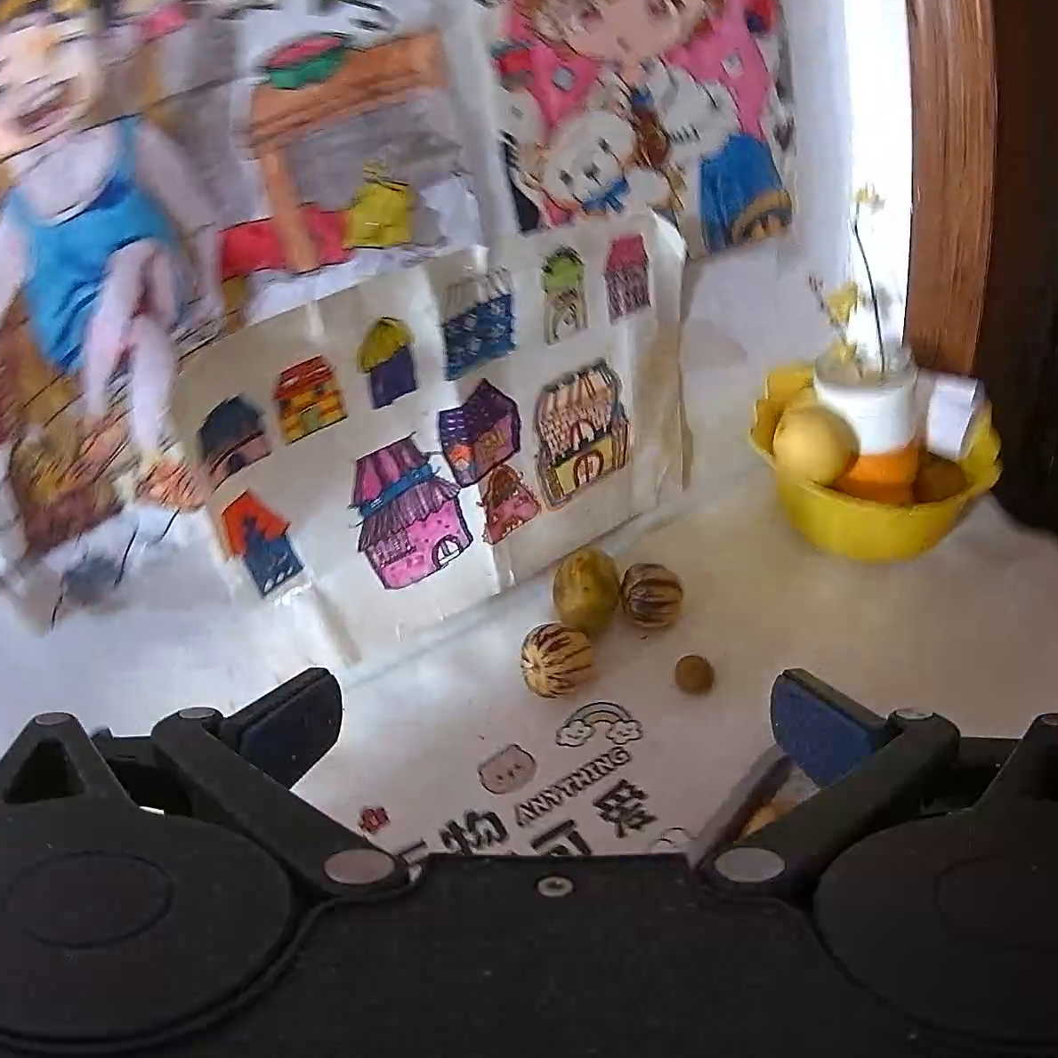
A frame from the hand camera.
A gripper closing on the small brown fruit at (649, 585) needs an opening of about 4.6 cm.
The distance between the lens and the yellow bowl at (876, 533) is 46.5 cm.
